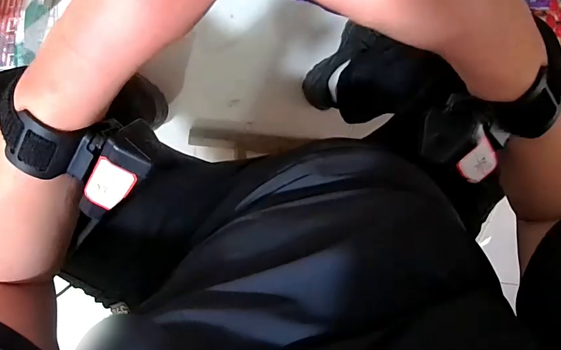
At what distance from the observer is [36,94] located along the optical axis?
184 mm

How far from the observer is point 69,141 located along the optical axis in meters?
0.21

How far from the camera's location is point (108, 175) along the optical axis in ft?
0.72

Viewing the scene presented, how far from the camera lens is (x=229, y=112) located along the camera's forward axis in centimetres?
83.1

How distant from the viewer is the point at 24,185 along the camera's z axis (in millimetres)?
208

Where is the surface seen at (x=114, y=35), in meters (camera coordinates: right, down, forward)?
(-0.079, -0.066, 0.173)

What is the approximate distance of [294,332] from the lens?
233 mm

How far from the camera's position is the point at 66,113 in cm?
19.0

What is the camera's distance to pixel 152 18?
173 mm

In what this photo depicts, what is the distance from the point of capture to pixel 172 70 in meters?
0.78
